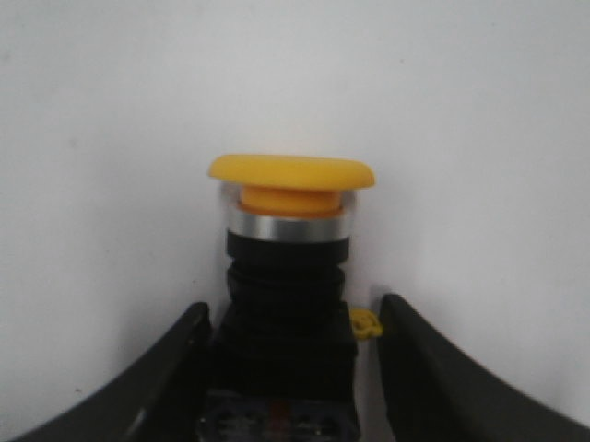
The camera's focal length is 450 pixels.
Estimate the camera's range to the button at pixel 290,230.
9 cm

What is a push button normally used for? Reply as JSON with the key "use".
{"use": "pressing to operate or switch a device"}

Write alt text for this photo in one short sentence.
A yellow-orange push button with a metal collar and black body stands out against a plain pale background.

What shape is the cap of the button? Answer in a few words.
Round and mushroom-like

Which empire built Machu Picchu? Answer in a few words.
The Inca Empire

